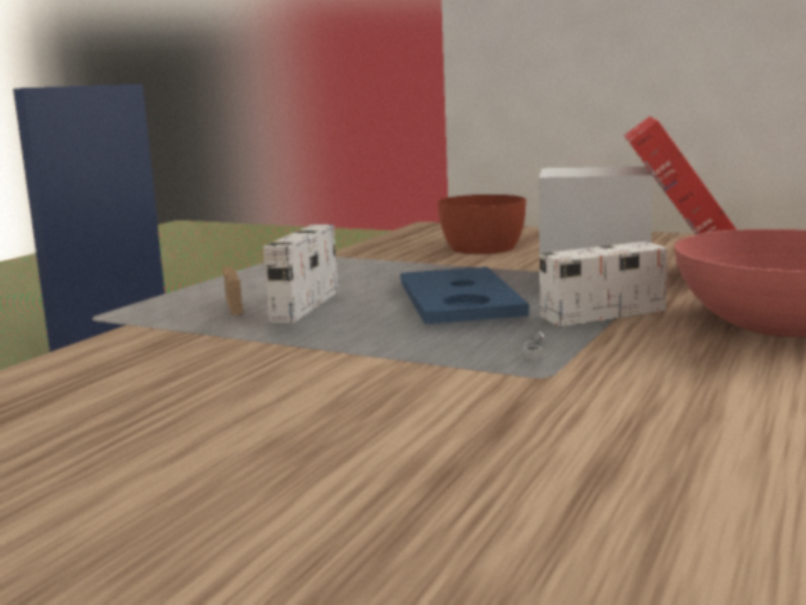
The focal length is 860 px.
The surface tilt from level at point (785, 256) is 65 deg.
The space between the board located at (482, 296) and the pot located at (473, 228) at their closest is 102 millimetres.
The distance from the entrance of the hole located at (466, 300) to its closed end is 7 millimetres.
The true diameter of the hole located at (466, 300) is 42 millimetres.
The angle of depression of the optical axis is 15 deg.
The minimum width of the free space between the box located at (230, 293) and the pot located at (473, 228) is 266 millimetres.
